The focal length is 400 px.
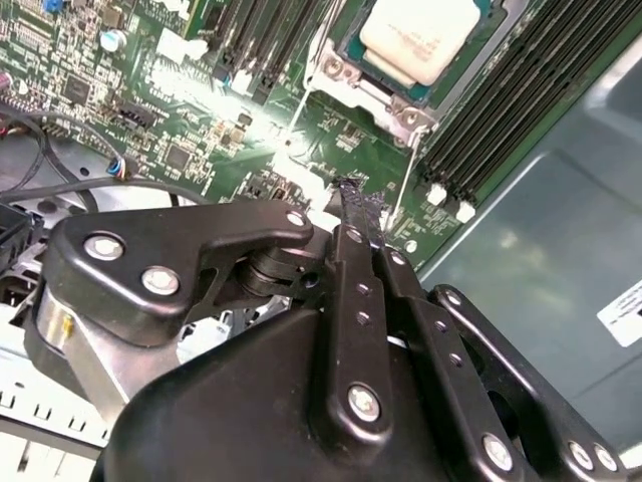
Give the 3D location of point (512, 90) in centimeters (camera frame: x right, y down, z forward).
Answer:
(9.6, -7.3, 19.6)

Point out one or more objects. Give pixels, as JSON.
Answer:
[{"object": "thin wire lever", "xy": [403, 185]}]

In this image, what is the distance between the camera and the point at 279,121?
0.210 m

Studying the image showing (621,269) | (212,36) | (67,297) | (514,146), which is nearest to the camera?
(67,297)

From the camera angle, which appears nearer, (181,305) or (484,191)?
(181,305)

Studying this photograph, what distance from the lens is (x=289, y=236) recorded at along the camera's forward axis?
108 mm

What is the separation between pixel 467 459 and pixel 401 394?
18mm

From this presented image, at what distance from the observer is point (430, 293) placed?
0.123 meters

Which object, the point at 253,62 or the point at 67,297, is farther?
the point at 253,62

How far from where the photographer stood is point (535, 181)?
0.204 m

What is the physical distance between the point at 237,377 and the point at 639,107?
0.658ft

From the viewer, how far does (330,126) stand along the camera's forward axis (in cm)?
21.1

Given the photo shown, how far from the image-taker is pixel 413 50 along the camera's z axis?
0.182m

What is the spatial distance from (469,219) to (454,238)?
14 mm

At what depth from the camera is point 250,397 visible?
6.1 cm

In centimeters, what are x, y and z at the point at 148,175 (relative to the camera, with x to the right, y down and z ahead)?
(-9.8, -3.7, 22.9)

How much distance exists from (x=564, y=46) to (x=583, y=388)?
0.500 ft

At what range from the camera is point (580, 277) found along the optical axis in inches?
6.10
